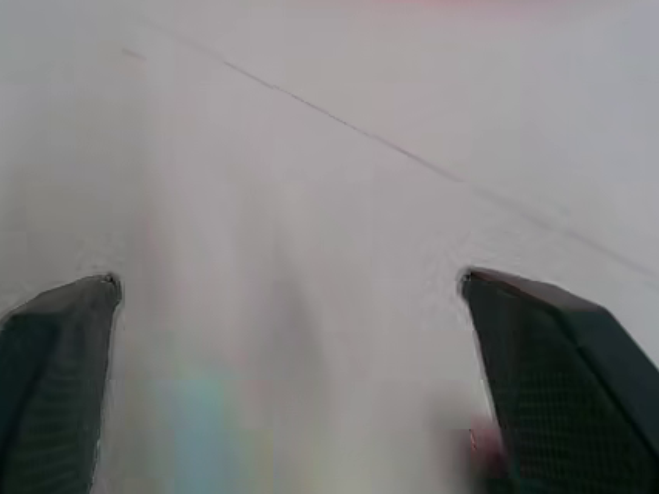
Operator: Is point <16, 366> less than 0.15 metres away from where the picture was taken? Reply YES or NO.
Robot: YES
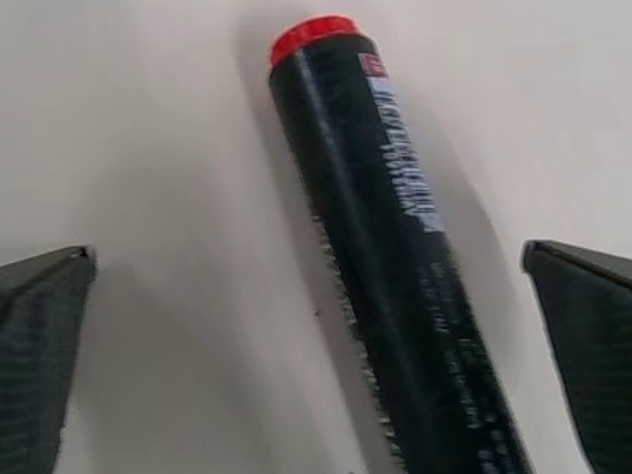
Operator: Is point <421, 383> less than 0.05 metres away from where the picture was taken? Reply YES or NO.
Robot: NO
